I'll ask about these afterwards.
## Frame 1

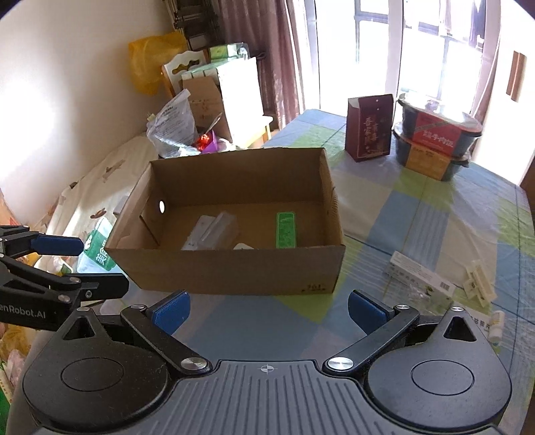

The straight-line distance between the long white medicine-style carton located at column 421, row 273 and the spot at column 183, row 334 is thirty-eight centimetres.
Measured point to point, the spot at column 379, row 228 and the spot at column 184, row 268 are thirty-five centimetres apart.
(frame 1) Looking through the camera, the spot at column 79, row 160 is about one hundred twenty-two centimetres away.
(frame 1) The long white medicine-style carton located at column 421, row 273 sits thirty-three centimetres from the camera.
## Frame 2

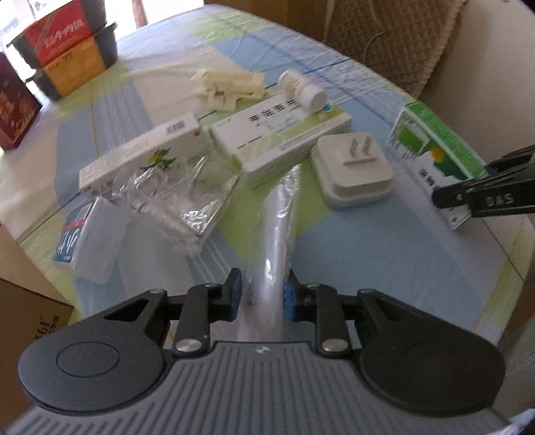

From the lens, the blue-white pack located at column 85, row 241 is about thirteen centimetres away.
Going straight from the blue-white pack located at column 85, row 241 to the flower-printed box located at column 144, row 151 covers nine centimetres.
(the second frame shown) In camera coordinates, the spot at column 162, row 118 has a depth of twenty-six centimetres.
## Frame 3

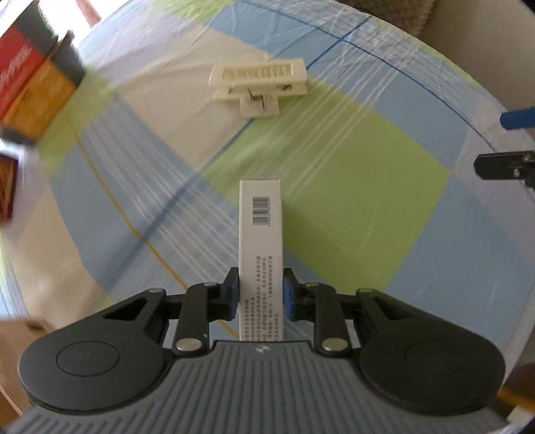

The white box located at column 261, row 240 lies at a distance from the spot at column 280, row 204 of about two centimetres.
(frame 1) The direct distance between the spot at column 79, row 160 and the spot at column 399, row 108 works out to one hundred sixty-eight centimetres.
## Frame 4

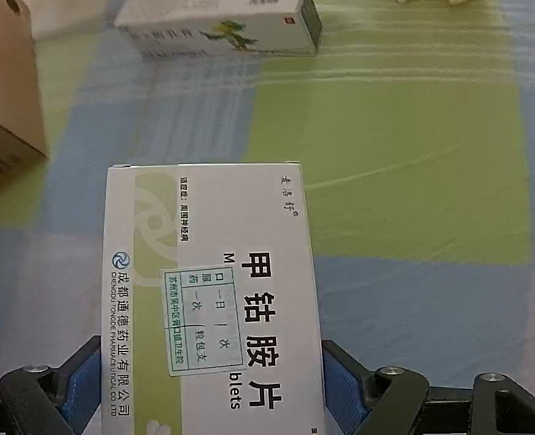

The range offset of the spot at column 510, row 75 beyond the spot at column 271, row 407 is ten centimetres.
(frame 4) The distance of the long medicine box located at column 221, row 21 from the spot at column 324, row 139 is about nine centimetres.
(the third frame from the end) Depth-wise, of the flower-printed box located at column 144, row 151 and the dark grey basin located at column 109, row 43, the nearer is the flower-printed box.
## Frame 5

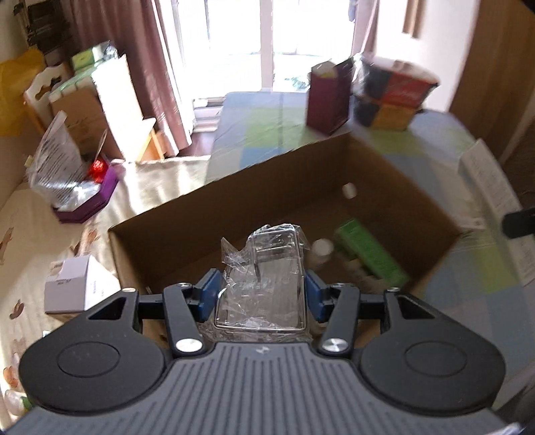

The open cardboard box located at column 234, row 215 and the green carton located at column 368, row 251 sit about seventeen centimetres from each other.
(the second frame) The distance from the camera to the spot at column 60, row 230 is twenty centimetres.
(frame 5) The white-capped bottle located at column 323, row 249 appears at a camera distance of thirty centimetres.
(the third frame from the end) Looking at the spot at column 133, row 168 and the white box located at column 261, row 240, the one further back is the spot at column 133, row 168.
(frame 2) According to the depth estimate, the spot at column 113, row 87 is thirty-one centimetres from the camera.
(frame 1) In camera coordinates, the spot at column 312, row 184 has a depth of forty-seven centimetres.
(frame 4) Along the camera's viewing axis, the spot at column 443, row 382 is eighteen centimetres out.
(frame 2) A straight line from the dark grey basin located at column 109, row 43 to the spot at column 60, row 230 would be thirty-five centimetres long.
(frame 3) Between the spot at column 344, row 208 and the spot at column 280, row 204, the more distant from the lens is the spot at column 344, row 208.
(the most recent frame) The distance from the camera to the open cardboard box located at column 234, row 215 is thirty-one centimetres.
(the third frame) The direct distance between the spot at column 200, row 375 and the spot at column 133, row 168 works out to twenty-one centimetres.
